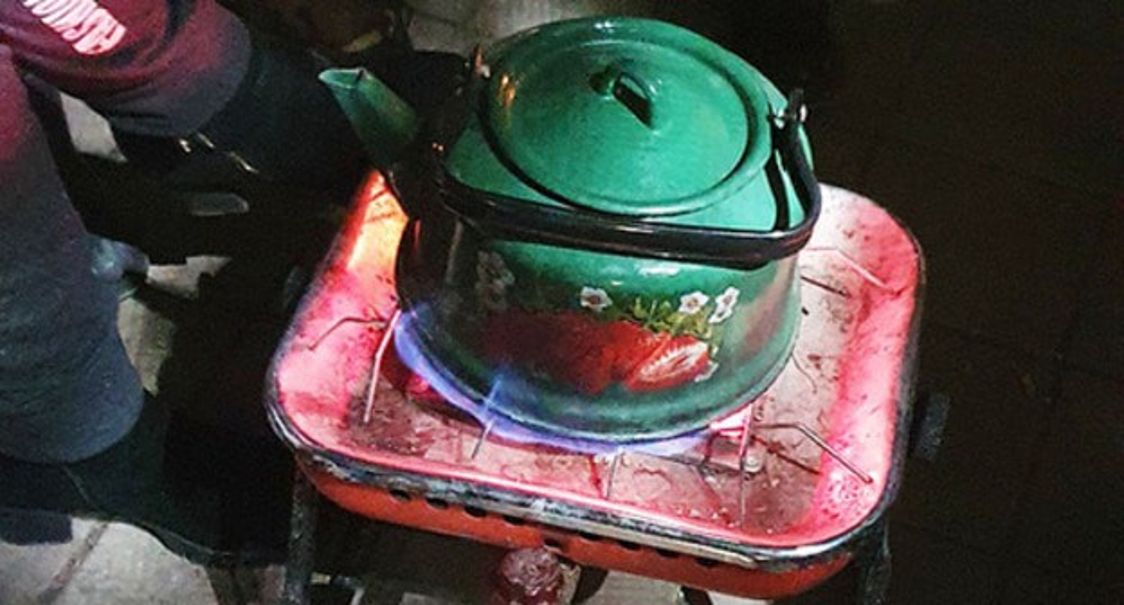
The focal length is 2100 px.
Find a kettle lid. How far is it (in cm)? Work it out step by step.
Position in the image: (625, 116)
Endpoints: (485, 94), (766, 137)
Size in pixels = sqrt((766 - 485)^2 + (137 - 94)^2) = 284 px
Real size: about 14.3 cm
Depth = focal length * real size / size in pixels = 2100 * 14.3 / 284 = 105.7 cm
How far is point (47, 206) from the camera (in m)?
1.26
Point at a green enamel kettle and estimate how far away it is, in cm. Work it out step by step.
Position in the image: (600, 227)
Endpoints: (326, 80), (798, 310)
Size in pixels = sqrt((798 - 326)^2 + (310 - 80)^2) = 525 px
Real size: about 26.8 cm
Depth = focal length * real size / size in pixels = 2100 * 26.8 / 525 = 107.2 cm
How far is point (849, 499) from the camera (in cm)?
110.5
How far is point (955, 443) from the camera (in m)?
1.56
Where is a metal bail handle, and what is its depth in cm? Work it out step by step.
Position in the image: (616, 224)
Endpoints: (393, 177), (815, 220)
Size in pixels = sqrt((815 - 393)^2 + (220 - 177)^2) = 424 px
Real size: about 20.8 cm
Depth = focal length * real size / size in pixels = 2100 * 20.8 / 424 = 103.0 cm
